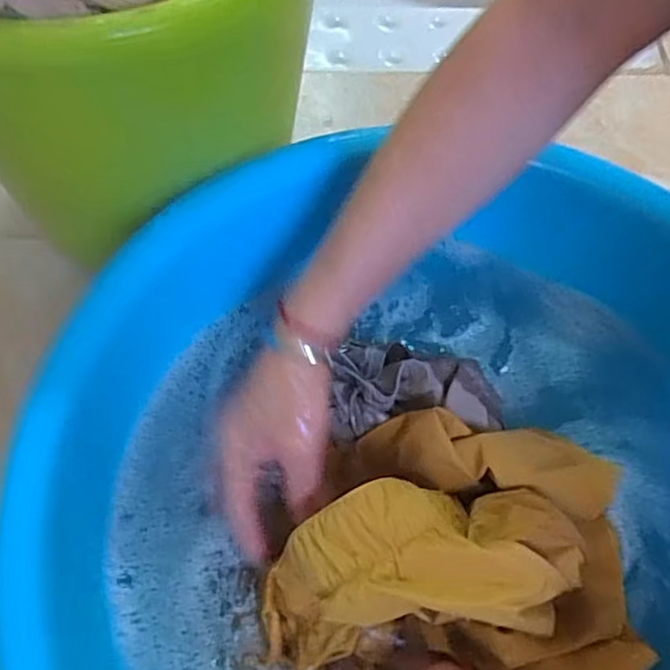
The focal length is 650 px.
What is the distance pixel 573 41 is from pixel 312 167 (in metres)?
0.179

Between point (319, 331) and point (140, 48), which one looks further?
point (319, 331)

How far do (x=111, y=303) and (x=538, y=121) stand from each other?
274 millimetres

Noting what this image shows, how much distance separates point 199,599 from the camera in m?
0.403

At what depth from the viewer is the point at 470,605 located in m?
0.337

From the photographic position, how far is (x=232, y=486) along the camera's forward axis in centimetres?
40.1

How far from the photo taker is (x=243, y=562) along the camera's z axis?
41.8cm

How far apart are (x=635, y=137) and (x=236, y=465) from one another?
561 millimetres

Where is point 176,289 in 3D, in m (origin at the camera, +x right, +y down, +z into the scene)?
(-0.109, -0.031, 0.440)

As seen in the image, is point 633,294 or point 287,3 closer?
point 287,3

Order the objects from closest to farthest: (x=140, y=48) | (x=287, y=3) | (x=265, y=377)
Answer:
(x=140, y=48) < (x=287, y=3) < (x=265, y=377)

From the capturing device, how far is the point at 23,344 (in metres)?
0.529

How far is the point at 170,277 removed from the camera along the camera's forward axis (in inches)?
16.93

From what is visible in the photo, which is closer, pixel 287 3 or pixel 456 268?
pixel 287 3

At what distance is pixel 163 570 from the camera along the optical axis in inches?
15.96

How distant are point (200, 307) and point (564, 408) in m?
0.272

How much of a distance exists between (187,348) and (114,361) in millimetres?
59

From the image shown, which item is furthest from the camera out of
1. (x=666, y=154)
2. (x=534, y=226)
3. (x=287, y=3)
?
(x=666, y=154)

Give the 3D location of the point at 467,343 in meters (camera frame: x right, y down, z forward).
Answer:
(0.097, 0.006, 0.483)

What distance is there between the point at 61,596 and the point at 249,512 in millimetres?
119

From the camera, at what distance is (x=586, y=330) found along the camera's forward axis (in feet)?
1.654

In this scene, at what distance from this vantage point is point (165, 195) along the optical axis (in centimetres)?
46.4

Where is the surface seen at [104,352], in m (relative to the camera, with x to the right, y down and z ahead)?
(-0.151, 0.012, 0.416)
